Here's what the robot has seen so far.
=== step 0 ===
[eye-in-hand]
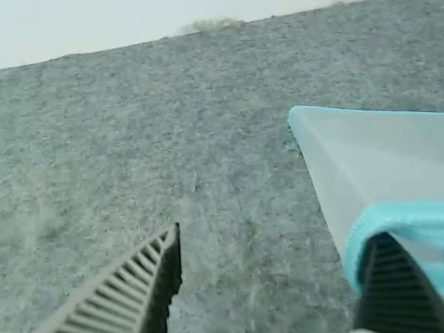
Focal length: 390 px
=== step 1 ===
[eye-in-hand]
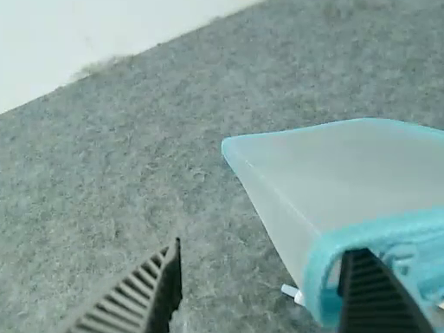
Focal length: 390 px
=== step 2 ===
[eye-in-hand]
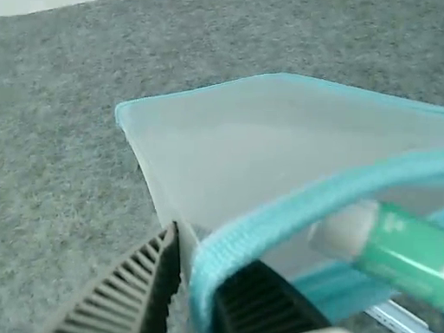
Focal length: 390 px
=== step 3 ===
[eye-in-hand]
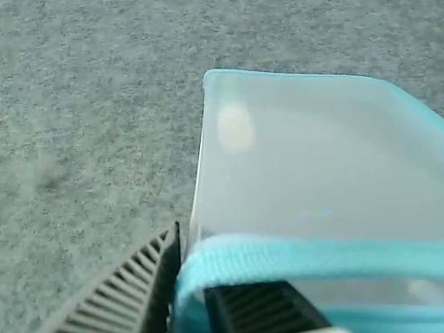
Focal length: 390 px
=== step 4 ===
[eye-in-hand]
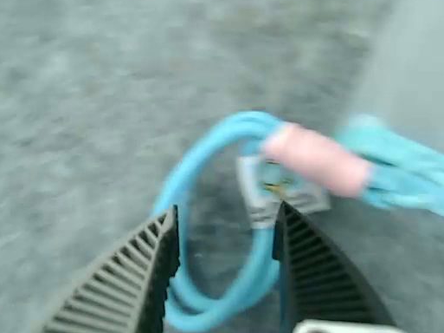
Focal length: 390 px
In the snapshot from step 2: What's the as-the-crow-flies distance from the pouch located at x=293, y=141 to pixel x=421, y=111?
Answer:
My estimate is 8.3 centimeters.
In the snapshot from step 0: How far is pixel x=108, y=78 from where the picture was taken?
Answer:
Pixel x=108, y=78 sits about 34.8 centimeters away.
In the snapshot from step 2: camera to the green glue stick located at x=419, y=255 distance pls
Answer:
The camera is 10.5 centimeters from the green glue stick located at x=419, y=255.
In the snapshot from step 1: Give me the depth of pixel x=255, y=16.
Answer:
Looks like 34.9 centimeters.
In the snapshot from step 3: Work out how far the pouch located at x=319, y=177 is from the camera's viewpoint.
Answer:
About 20.7 centimeters from the camera.
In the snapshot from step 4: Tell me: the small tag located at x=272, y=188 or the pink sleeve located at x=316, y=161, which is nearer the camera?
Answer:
Closer: the pink sleeve
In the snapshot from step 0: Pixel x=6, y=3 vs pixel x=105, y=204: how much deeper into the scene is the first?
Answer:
Pixel x=6, y=3 is 9.2 centimeters farther back.
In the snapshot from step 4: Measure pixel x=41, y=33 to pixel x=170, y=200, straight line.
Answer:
Just about 8.6 centimeters.
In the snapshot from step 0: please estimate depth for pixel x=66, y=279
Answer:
Pixel x=66, y=279 sits about 23.2 centimeters away.
